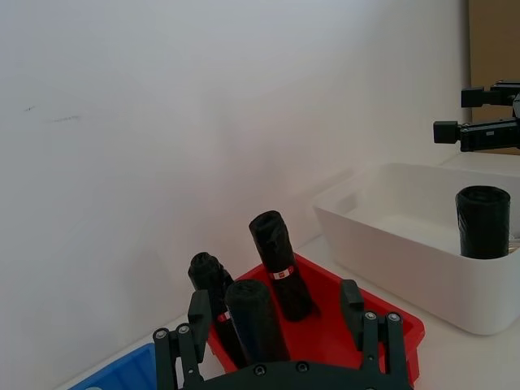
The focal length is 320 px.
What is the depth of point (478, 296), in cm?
32.2
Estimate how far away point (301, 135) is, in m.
0.595
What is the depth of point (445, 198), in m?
0.524
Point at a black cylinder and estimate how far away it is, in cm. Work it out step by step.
Position in the image: (249, 302)
Edges: (236, 330), (276, 315)
Size in pixels = sqrt((276 - 236)**2 + (330 - 315)**2) = 43 px
Actual size ~ 3.8 cm
Distance = focal length * actual size / size in pixels = 320 * 3.8 / 43 = 28.3 cm
